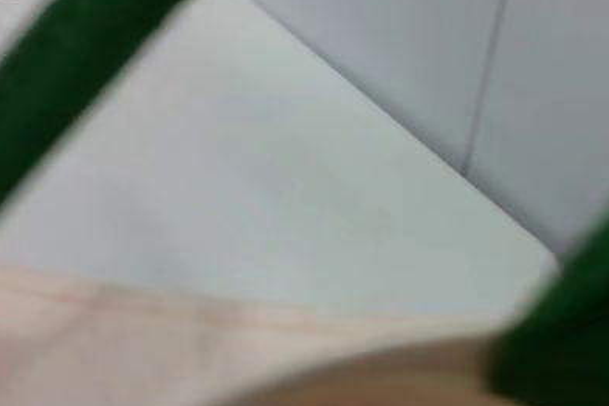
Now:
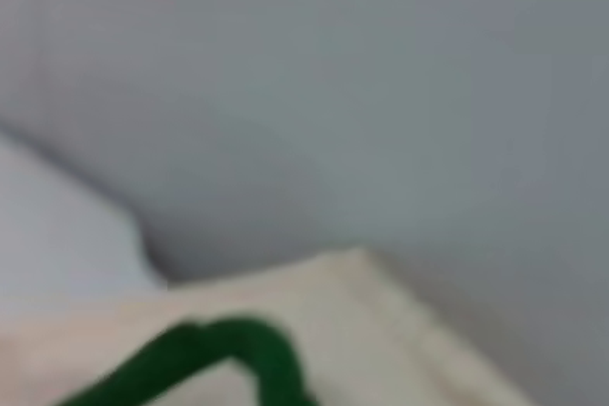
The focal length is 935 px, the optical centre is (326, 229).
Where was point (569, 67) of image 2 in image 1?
out of view
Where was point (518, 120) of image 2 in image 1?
out of view
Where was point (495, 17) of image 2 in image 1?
out of view
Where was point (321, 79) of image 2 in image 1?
out of view
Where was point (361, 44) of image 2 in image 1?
out of view
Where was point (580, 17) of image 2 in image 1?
out of view
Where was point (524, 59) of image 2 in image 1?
out of view
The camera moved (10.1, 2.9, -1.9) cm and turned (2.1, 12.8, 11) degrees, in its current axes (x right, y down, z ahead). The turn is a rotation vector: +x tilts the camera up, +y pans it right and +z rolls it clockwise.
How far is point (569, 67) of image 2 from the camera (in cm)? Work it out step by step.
In image 1: out of view, so can't triangulate
Depth ≈ 29.4 cm
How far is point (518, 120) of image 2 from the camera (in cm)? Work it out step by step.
In image 1: out of view, so can't triangulate
Depth ≈ 31.3 cm
